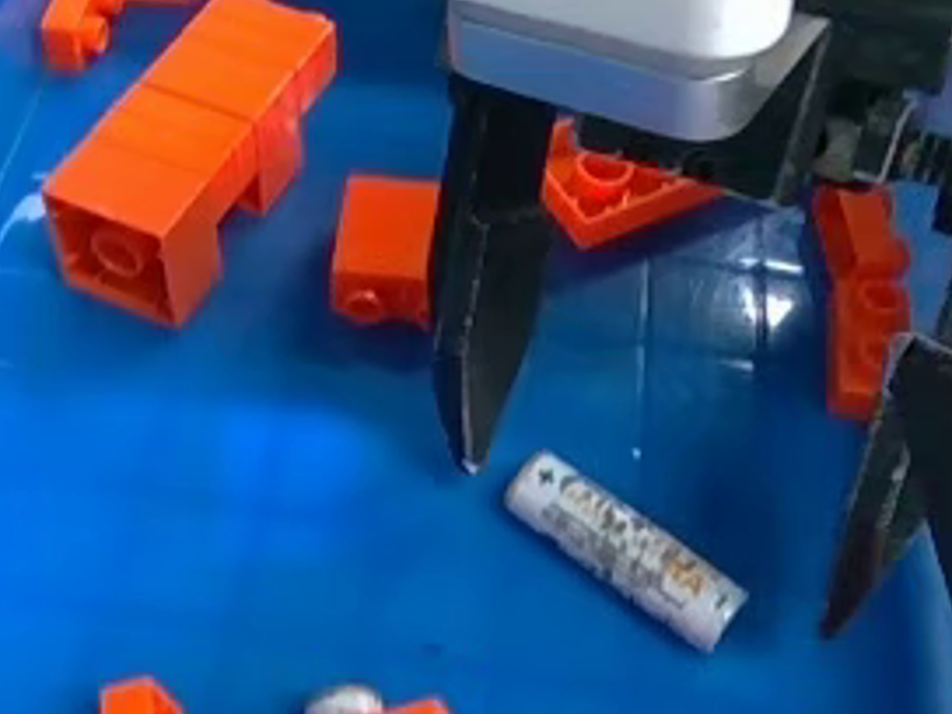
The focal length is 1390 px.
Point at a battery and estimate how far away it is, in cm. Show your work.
Pixel: (628, 551)
Endpoints: (520, 476), (726, 621)
Size in pixels = sqrt((726 - 520)^2 + (621 - 476)^2) = 252 px
True size ≈ 4.2 cm
Depth = focal length * true size / size in pixels = 1390 * 4.2 / 252 = 23.2 cm
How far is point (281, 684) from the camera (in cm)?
23.3
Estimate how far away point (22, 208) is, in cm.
30.5
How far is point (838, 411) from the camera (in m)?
0.263
